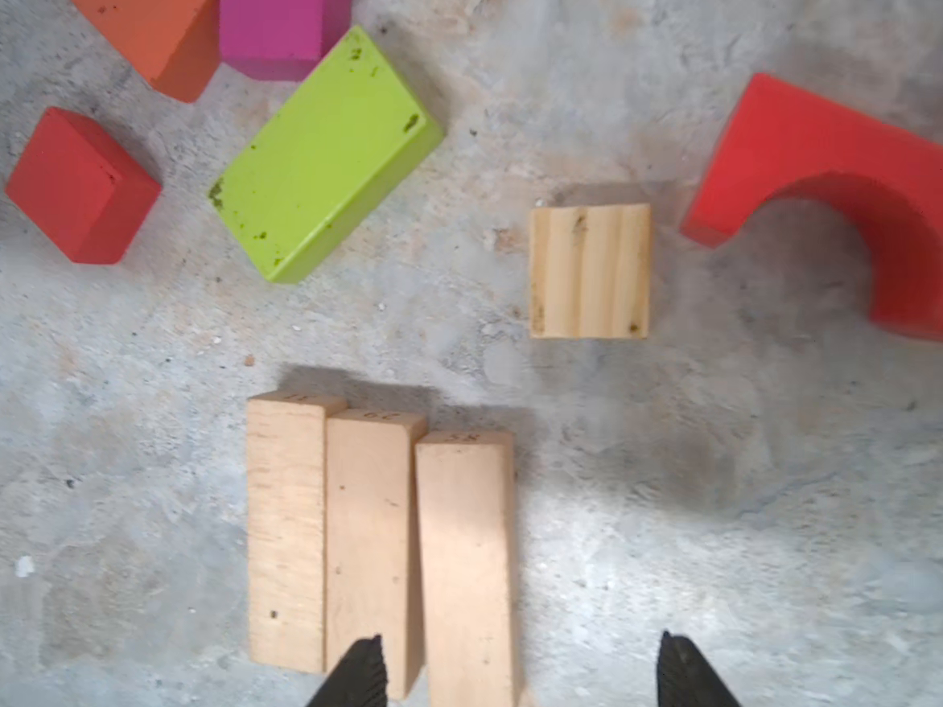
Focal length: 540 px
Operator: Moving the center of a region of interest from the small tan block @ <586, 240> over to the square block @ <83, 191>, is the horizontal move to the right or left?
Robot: left
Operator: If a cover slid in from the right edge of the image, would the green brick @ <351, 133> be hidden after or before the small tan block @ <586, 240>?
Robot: after
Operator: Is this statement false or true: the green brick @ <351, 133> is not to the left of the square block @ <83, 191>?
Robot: true
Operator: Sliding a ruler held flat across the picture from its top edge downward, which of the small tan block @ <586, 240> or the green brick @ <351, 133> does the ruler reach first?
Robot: the green brick
